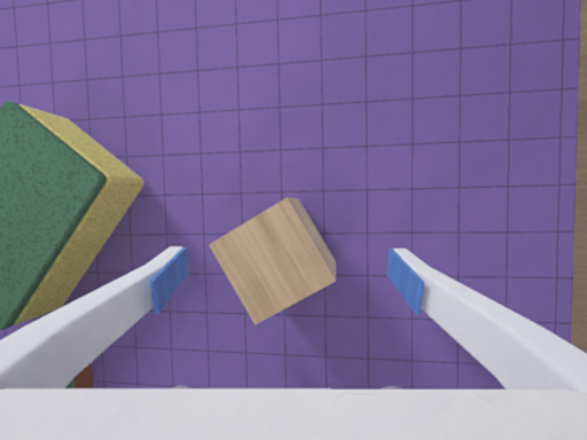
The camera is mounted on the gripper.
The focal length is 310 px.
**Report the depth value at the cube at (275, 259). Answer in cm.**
14.6 centimetres.

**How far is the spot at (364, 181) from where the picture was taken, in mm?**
182 millimetres.

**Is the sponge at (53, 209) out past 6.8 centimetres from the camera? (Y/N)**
Y.

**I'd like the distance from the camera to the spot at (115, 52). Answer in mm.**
199 millimetres.

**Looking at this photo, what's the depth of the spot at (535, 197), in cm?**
17.0 centimetres.

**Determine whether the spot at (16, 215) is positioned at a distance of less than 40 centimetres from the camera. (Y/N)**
Y.

